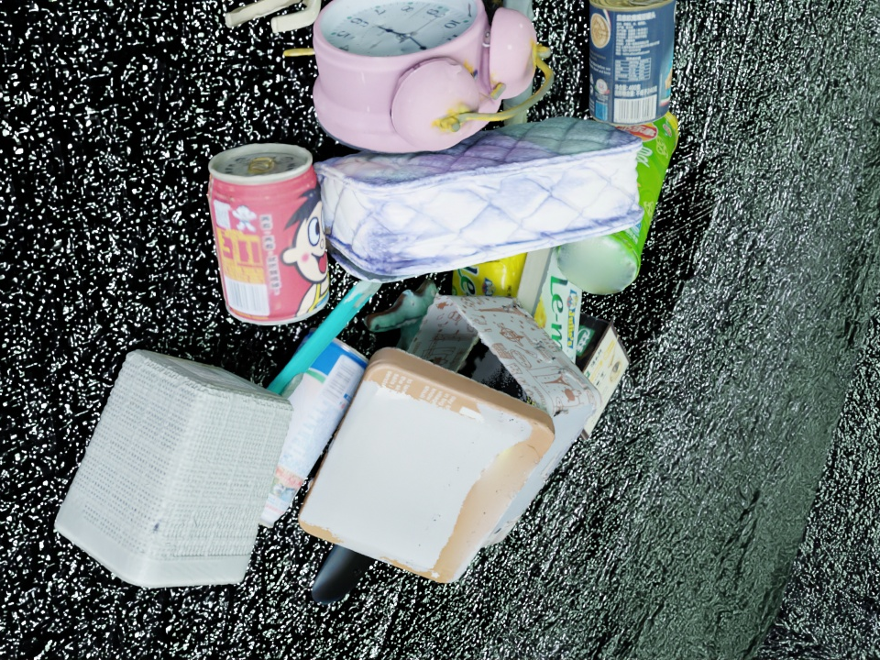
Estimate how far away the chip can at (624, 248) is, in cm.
77.8
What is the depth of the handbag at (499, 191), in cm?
53.6
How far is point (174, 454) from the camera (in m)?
0.457
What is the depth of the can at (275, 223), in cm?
50.8
